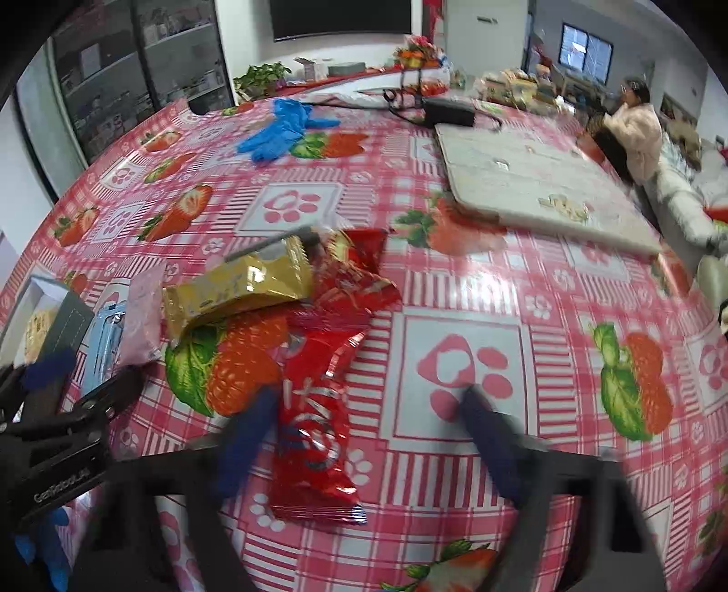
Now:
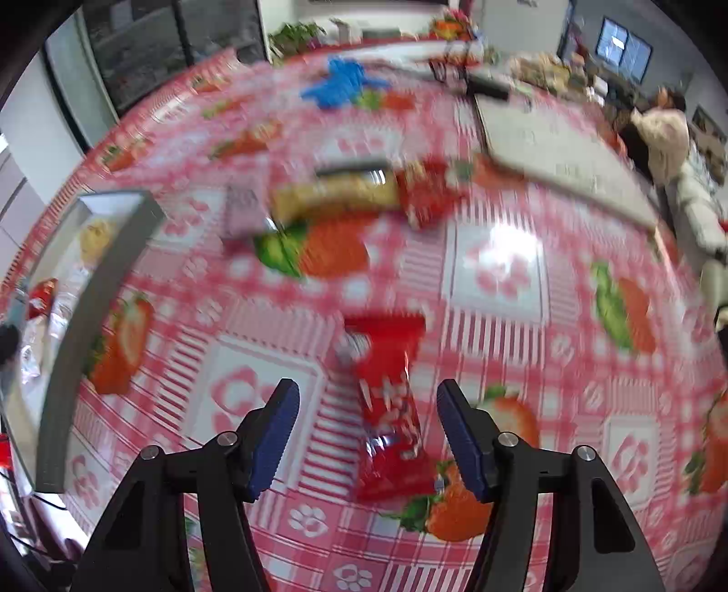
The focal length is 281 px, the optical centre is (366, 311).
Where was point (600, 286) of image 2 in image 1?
[605, 363]
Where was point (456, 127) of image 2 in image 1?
[412, 168]
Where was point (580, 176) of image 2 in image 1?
[569, 209]
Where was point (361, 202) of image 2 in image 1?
[275, 302]
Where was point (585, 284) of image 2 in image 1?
[587, 367]
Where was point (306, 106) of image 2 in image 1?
[241, 164]
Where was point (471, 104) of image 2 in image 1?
[431, 137]
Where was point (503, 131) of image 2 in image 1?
[469, 166]
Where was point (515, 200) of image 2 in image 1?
[489, 259]
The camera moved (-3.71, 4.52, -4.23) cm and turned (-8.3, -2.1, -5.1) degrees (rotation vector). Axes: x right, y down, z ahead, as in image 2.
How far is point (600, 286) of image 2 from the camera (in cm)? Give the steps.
In image 1: (605, 363)
Lens distortion: too large to triangulate
Depth by eye ≈ 16.2 cm
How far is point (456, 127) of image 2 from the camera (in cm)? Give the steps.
In image 1: (412, 168)
Lens distortion: too large to triangulate
Depth by eye ≈ 25.2 cm
